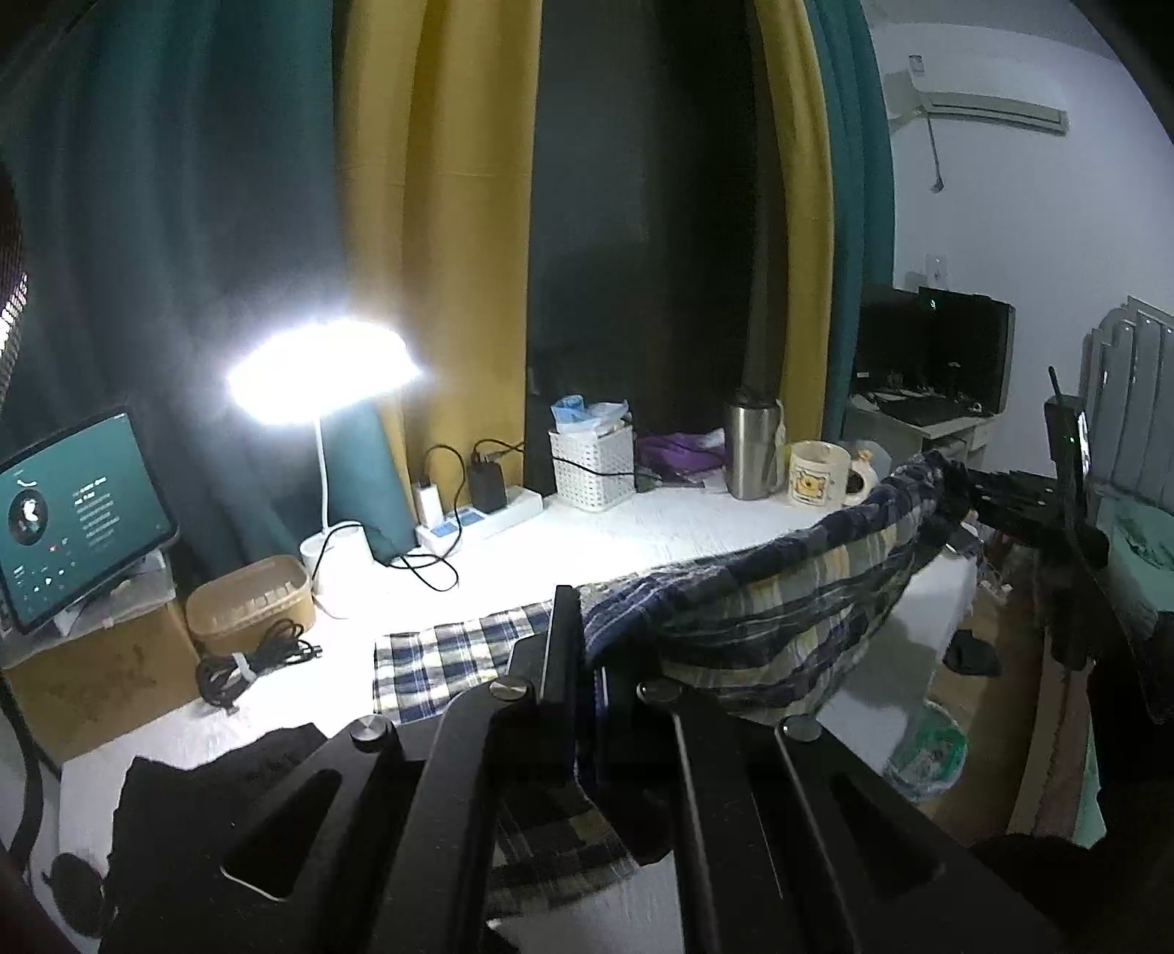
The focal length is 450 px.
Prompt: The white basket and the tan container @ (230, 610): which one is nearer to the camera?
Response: tan container

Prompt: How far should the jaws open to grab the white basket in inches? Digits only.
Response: 4.7

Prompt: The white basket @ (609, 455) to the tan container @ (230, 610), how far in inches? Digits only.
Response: 21.0

